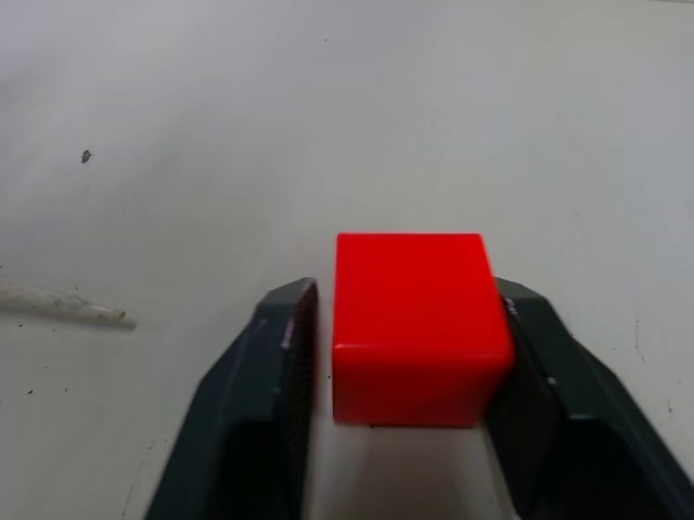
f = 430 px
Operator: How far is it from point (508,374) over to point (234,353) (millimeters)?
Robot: 45 millimeters.
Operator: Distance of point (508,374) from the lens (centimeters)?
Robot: 7 centimeters.
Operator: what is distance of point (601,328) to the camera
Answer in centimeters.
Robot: 10 centimeters.
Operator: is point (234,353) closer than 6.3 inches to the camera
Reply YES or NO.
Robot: YES.
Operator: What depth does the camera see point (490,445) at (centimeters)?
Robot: 8 centimeters.
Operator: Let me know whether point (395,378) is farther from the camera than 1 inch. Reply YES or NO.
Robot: YES.
